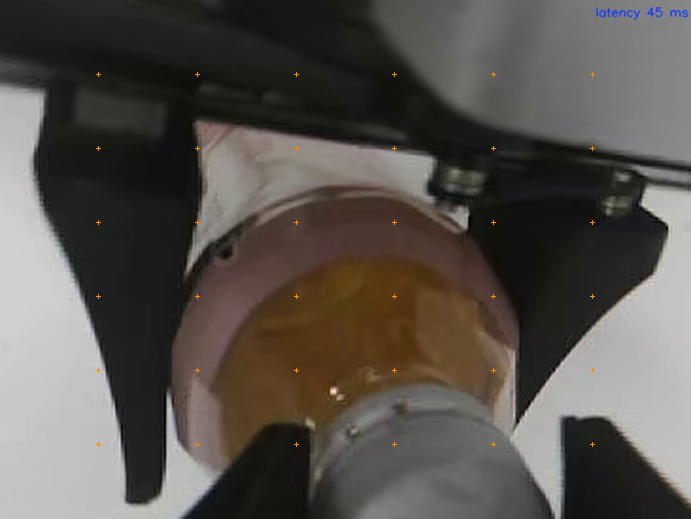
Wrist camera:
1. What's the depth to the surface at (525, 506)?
10.3 centimetres
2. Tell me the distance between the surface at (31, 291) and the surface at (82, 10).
19.4 centimetres
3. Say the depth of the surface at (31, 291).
30.9 centimetres
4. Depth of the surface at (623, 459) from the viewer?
10.1 centimetres
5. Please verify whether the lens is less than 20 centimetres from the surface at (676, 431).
No
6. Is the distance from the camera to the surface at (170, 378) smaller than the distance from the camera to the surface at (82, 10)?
No
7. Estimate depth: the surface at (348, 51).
12.5 centimetres
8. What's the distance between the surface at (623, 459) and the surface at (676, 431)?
29.3 centimetres
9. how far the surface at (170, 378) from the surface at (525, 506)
7.5 centimetres
